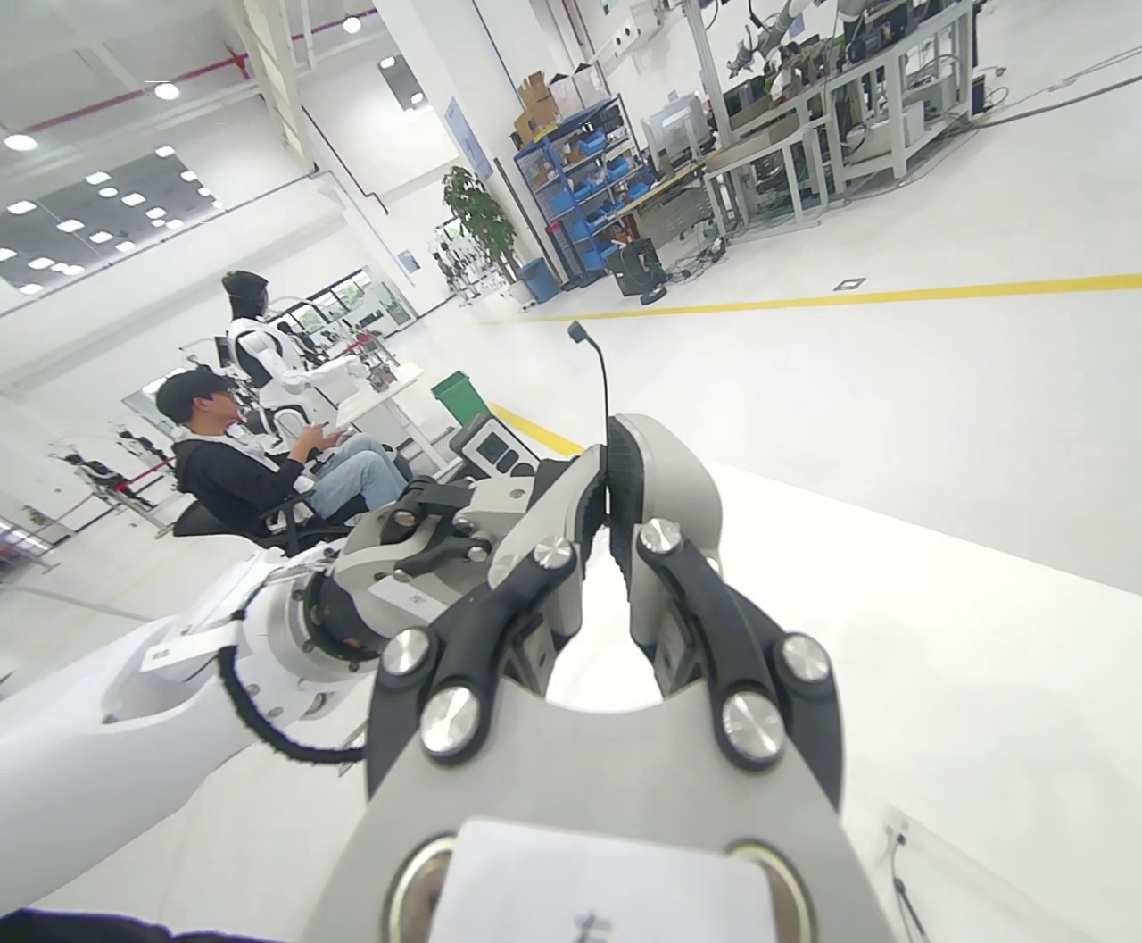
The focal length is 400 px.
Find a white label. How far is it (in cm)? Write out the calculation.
Location: (517, 882)
Endpoints: (446, 880), (766, 880)
Span in pixels = 766 - 446 = 320 px
Physical span ≈ 3.5 cm
Distance from the camera = focal length × physical span / span in pixels = 400 × 3.5 / 320 = 4.4 cm
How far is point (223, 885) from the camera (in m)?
1.20
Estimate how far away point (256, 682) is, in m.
0.20
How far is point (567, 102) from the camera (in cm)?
407.8
